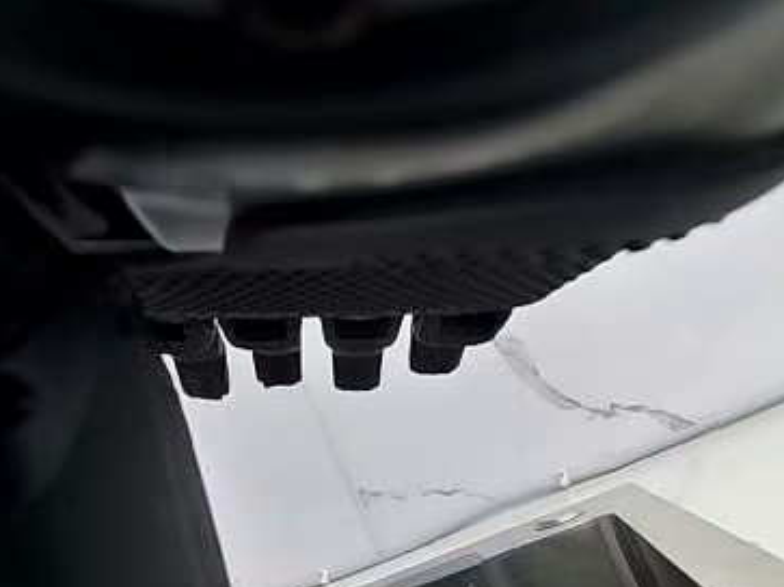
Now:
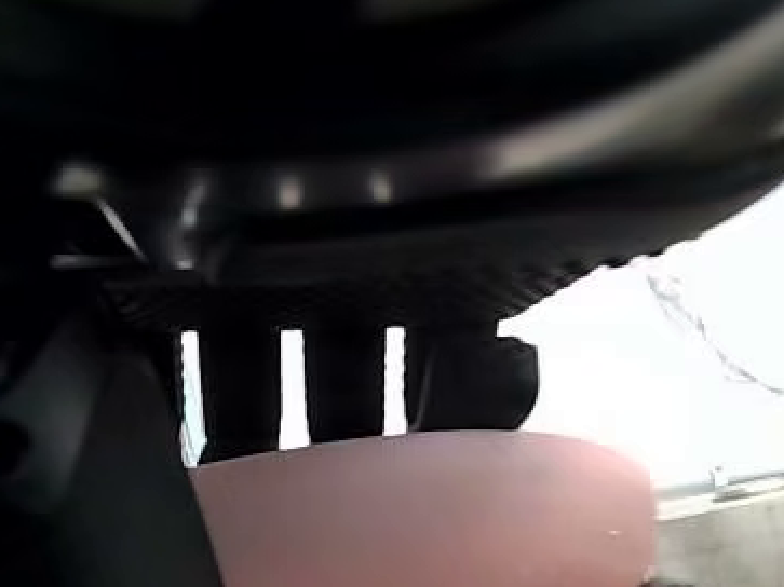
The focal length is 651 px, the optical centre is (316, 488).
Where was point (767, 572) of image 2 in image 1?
[561, 582]
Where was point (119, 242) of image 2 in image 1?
on the gripper
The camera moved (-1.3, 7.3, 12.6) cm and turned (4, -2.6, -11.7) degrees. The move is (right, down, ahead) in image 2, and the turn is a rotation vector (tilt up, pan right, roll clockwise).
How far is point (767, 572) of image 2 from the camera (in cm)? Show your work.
Same point in image 1: (561, 582)
Lens distortion: small
With the camera's turn undone = (561, 582) rotated by (-4, 2.6, 11.7) degrees = (569, 683)
Shift in x = 569 - 767 = -198 px
Pixels from centre = 569 - 316 = 253 px
Depth = (focal length × move right - pixels from centre × move ahead) / shift = (651 × (-1.3) - 253 × 12.6) / (-198) = (-846.3 - 3187.8) / (-198) = -4034.1 / (-198) = 20.4 cm
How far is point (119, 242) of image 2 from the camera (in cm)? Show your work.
Same point in image 1: it moves with the camera, so can't triangulate
Estimated depth ≈ 5.5 cm
